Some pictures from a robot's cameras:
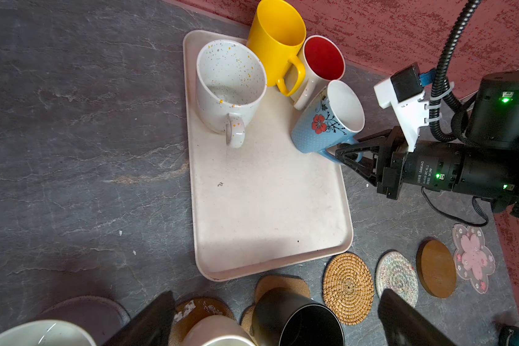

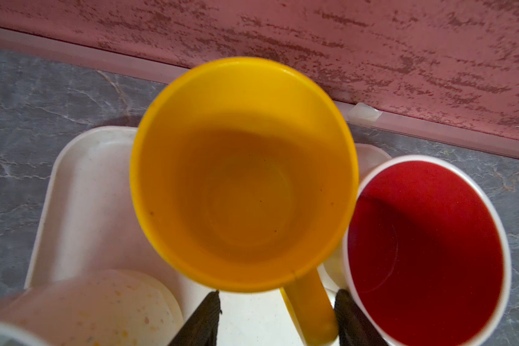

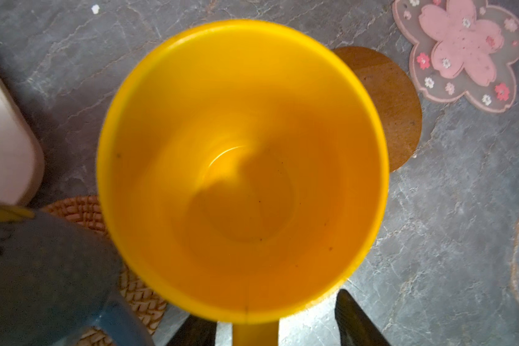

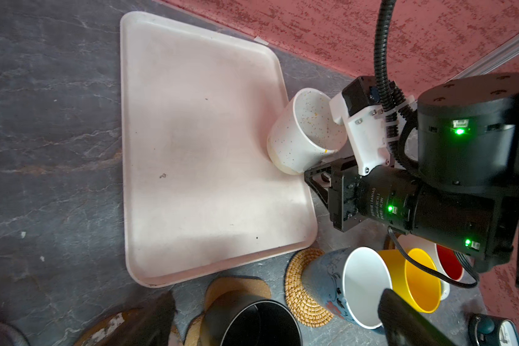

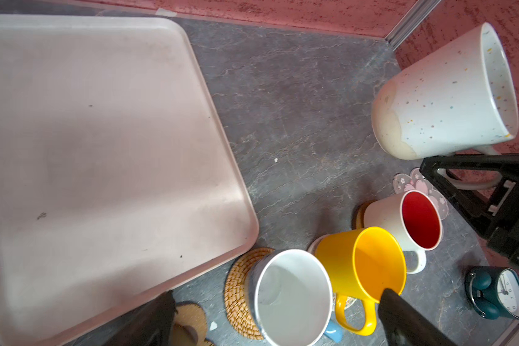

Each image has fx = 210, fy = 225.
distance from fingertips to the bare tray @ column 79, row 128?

The Euclidean distance from the gripper fingertips to the bare tray @ column 79, row 128 is 33.0 centimetres.

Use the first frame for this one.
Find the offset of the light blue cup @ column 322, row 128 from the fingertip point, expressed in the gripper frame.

In gripper coordinates, the offset from the fingertips to the light blue cup @ column 322, row 128 is 7.3 centimetres right, 1.6 centimetres up and 25.4 centimetres forward.

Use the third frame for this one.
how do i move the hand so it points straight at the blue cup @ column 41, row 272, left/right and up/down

The end effector points straight at the blue cup @ column 41, row 272 after shifting 7.8 centimetres left and 3.2 centimetres up.

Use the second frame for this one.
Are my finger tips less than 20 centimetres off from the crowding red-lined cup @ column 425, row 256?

Yes

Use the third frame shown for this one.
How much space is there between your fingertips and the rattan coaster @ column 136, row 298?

From the end effector fingertips to the rattan coaster @ column 136, row 298 it is 10.1 centimetres.

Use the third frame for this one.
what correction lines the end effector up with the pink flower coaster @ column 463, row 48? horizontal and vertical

Depth aside, aligning with the pink flower coaster @ column 463, row 48 needs a move of 19.6 centimetres right and 10.8 centimetres up.

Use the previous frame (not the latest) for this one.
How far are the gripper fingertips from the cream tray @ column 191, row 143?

Distance from the claw tips to the cream tray @ column 191, row 143 is estimated at 27.3 centimetres.

